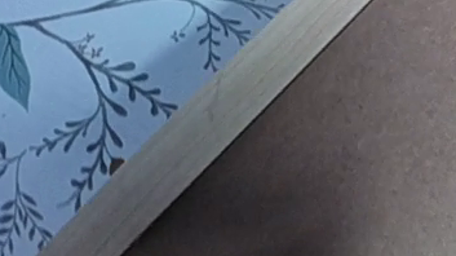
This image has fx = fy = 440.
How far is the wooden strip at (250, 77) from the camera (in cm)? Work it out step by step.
True span ≈ 2.0 cm
Edges: (233, 60), (272, 99)
Span in pixels = √((272 - 233)² + (99 - 60)²) = 55 px
Depth = focal length · true span / span in pixels = 440 · 2.0 / 55 = 16.0 cm
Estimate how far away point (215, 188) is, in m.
0.14
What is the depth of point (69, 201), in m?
0.14
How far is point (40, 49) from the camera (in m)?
0.15
